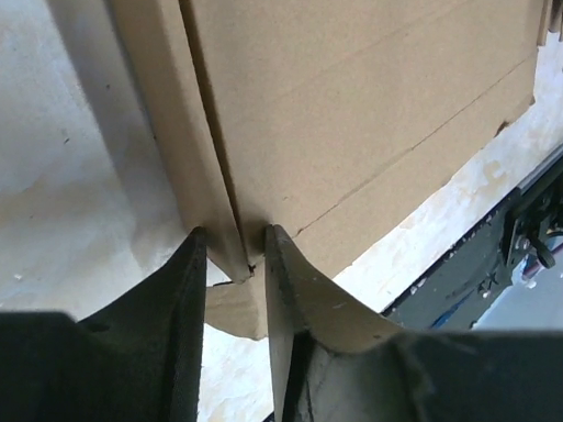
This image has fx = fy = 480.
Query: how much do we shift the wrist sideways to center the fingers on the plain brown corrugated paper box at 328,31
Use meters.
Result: 0.03 meters right
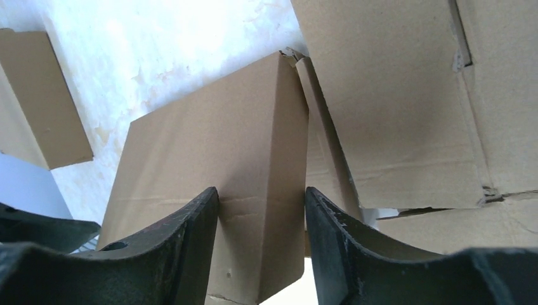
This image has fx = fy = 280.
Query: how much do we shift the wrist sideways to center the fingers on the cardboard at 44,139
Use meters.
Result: 0.31 meters left
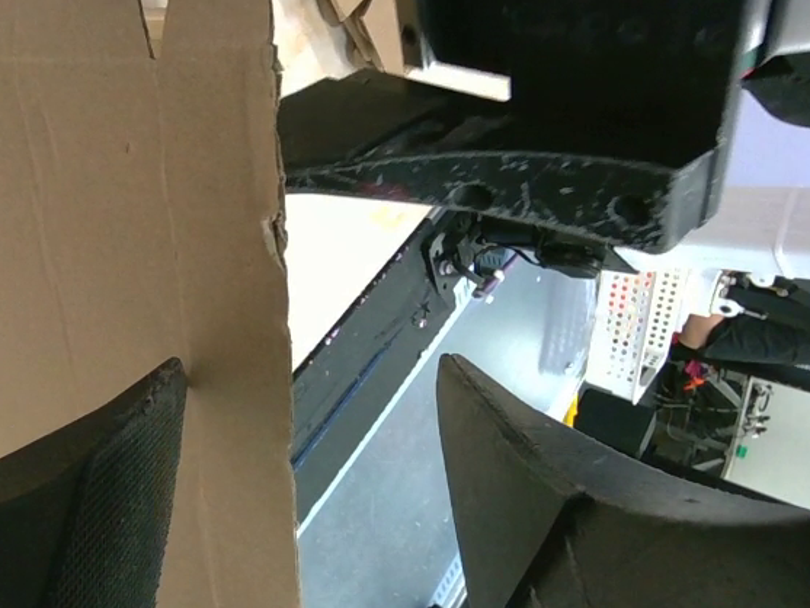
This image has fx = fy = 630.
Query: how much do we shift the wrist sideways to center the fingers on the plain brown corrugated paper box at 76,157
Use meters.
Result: 0.06 meters left
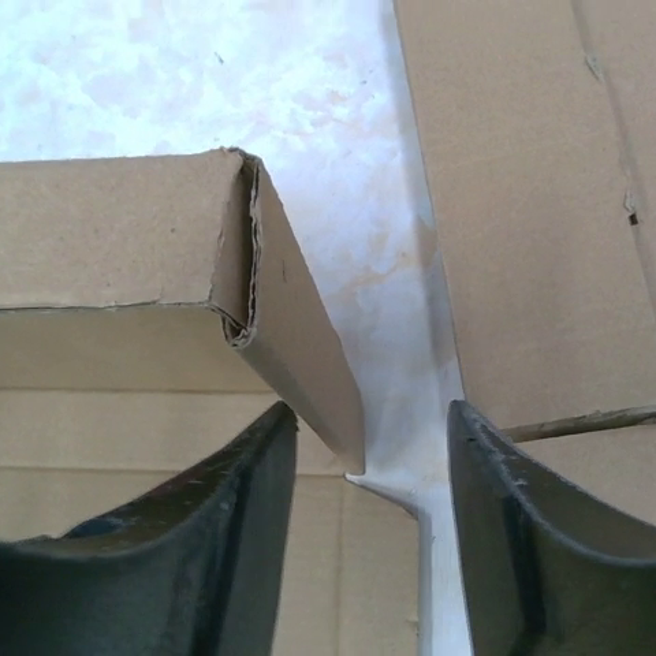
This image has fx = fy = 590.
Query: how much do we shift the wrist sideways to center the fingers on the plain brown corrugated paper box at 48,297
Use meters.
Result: 0.05 meters left
